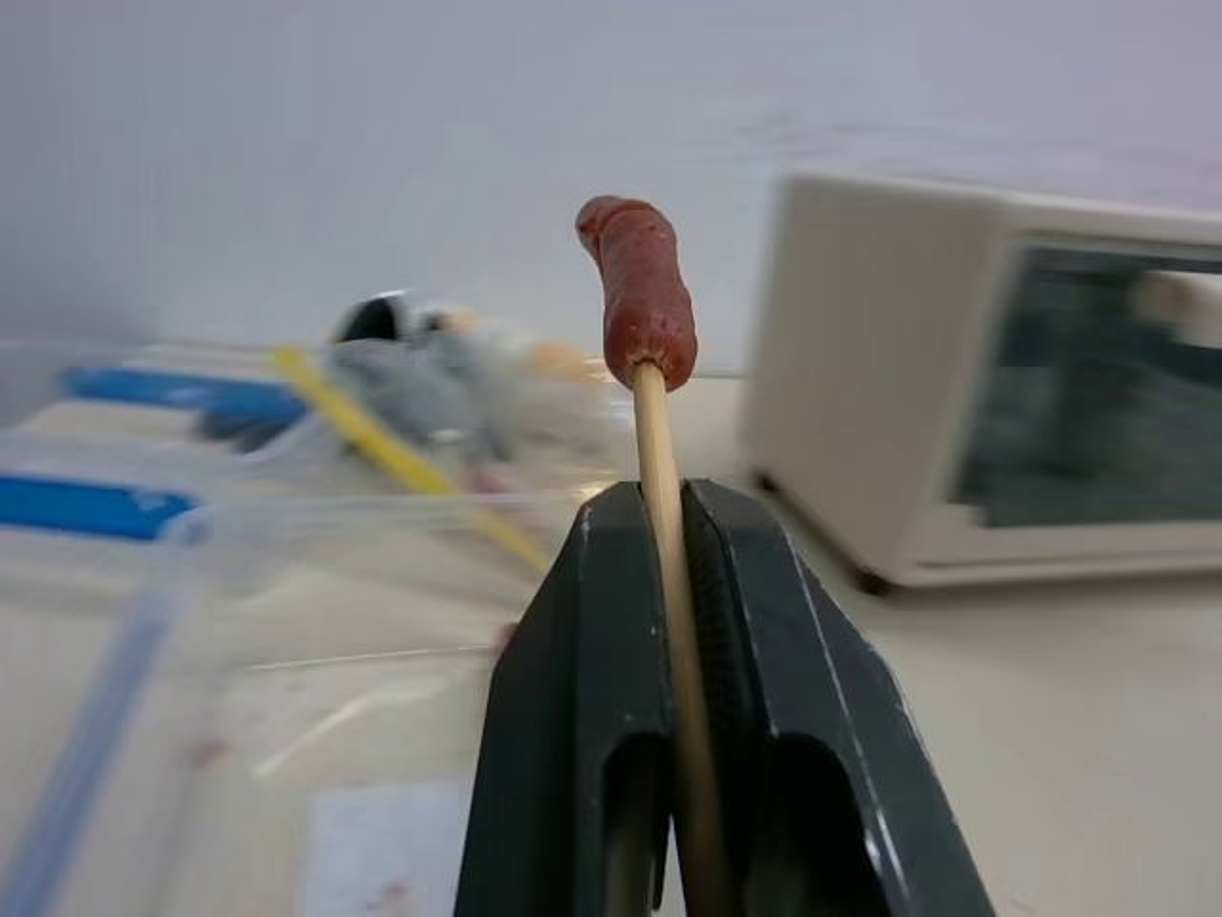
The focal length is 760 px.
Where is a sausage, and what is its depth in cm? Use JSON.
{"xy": [631, 239], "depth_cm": 14.2}
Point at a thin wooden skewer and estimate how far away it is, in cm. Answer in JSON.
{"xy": [701, 845], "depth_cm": 6.4}
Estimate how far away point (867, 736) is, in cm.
5.9
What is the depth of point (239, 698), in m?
0.242
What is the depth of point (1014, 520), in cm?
33.8
